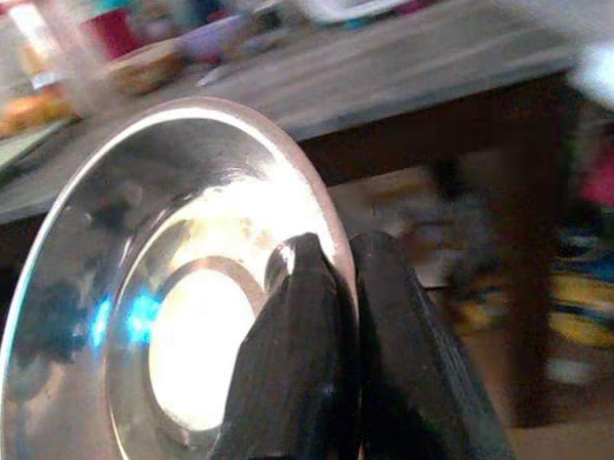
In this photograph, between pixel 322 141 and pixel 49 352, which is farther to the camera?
pixel 322 141

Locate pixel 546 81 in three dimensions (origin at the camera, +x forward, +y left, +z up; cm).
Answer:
(36.6, -21.4, 13.2)

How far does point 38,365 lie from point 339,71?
0.447 meters

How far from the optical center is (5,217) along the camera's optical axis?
50.1cm

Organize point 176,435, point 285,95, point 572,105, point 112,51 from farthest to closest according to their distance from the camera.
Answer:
point 112,51 > point 285,95 > point 572,105 > point 176,435

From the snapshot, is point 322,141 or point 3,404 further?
point 322,141

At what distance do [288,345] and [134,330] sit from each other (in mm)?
127

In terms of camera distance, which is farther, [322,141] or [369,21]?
[369,21]

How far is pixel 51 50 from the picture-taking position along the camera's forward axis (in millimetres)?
685

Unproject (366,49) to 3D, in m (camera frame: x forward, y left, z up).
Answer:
(0.544, -0.078, 0.238)

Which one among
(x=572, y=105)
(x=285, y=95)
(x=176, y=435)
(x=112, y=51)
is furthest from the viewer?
(x=112, y=51)

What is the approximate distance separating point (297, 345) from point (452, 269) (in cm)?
83.4

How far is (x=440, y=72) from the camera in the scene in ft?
1.278

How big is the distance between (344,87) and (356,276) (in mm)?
400

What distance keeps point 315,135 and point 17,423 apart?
328mm

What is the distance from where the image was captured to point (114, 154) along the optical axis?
0.488 feet

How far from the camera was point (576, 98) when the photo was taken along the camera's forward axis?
0.376 m

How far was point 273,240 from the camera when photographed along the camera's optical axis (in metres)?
0.134

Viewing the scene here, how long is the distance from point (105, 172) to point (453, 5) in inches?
23.68

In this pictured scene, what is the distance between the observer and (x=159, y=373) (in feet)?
0.511

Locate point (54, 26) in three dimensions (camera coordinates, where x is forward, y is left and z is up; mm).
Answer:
(670, 414, 335)

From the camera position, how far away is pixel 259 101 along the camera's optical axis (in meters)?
0.505

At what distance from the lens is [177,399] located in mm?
148
